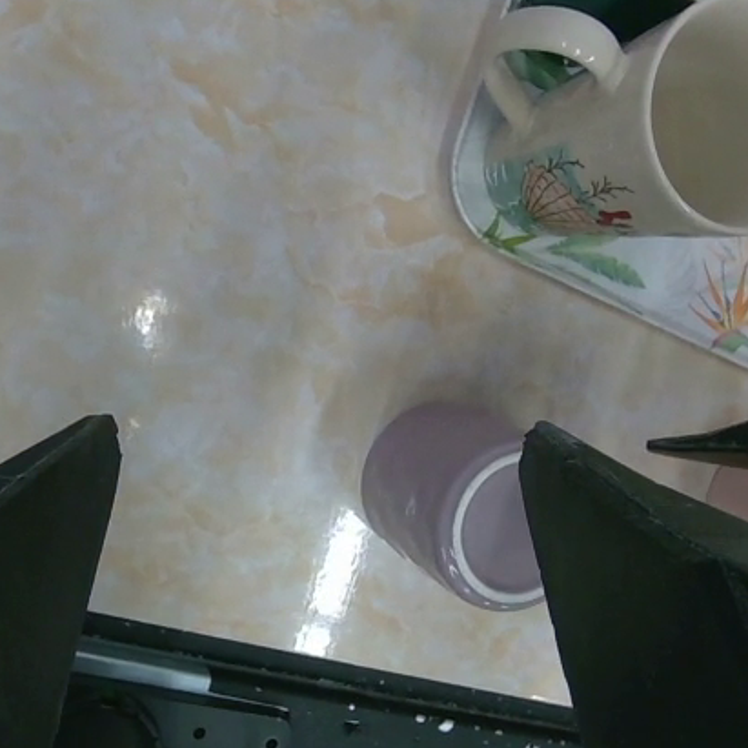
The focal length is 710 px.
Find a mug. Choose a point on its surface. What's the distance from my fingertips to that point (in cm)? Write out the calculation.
Where the fingertips would meet: pixel (314, 440), depth ≈ 14.9 cm
Mug: pixel (694, 133), depth ≈ 33.7 cm
Ahead = object depth - fingertip depth = 33.7 - 14.9 = 18.8 cm
Right of the fingertips ≈ 18.3 cm
Down from the fingertips ≈ -12.2 cm
Straight-line distance = √(ahead² + right² + down²) = √(18.8² + 18.3² + (-12.2)²) = 28.9 cm
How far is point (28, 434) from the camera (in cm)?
33.9
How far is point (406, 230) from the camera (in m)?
0.387
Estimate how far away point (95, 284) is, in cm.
34.4
